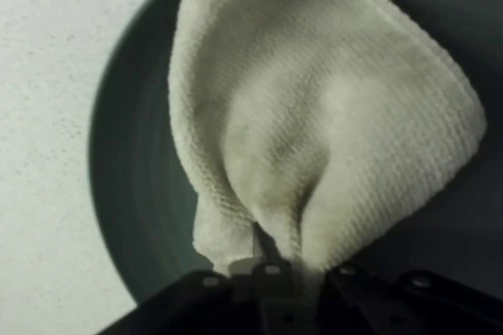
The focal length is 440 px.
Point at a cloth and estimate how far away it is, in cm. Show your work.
Pixel: (327, 113)
Edges: (171, 125), (484, 119)
Size in the image = √((484 - 171)² + (125 - 119)²) = 313 px
Physical size ≈ 9.9 cm
Depth = focal length · physical size / size in the image = 440 · 9.9 / 313 = 13.9 cm
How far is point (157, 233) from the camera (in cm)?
25.6
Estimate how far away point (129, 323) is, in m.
0.103
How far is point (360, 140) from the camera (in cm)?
13.8
